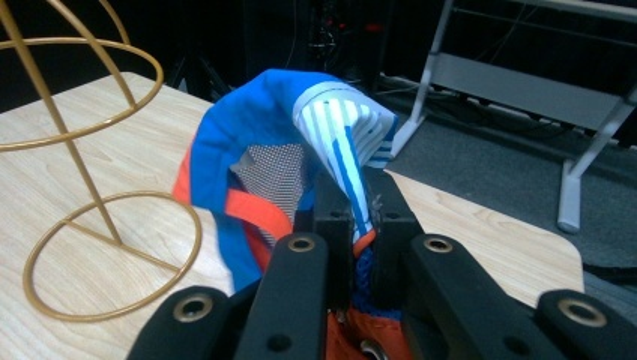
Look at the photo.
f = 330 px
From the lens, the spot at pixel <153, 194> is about 0.39 m away.
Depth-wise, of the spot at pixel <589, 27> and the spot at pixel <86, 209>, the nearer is the spot at pixel <86, 209>.
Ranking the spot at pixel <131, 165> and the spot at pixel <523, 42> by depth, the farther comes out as the spot at pixel <523, 42>.
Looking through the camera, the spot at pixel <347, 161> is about 0.09 m away.
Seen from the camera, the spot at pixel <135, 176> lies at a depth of 0.42 m.
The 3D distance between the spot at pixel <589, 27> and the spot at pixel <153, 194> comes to 1.71 m.
